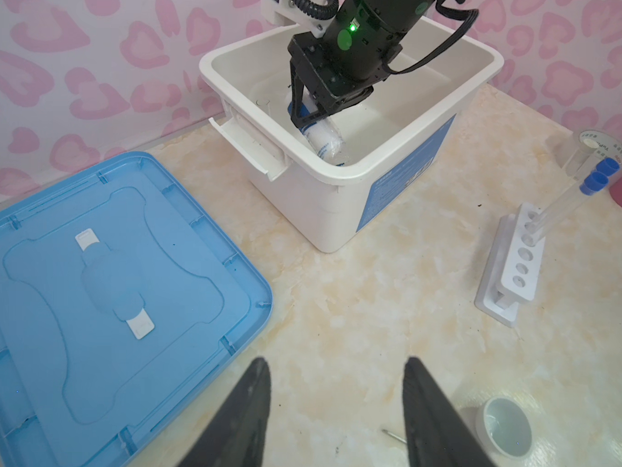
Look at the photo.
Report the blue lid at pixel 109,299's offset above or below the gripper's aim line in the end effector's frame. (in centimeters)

The gripper should go 15.9 cm down.

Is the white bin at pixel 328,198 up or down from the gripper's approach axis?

It's down.

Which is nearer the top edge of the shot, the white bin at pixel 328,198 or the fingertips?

The white bin at pixel 328,198 is closer to the top edge than the fingertips.

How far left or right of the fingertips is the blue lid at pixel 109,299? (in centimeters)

24.7 cm left, more or less.

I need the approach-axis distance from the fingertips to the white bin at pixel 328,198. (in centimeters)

Looks like 20.3 cm.

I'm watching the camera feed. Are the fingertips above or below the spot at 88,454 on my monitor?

In the frame, the fingertips are above the spot at 88,454.

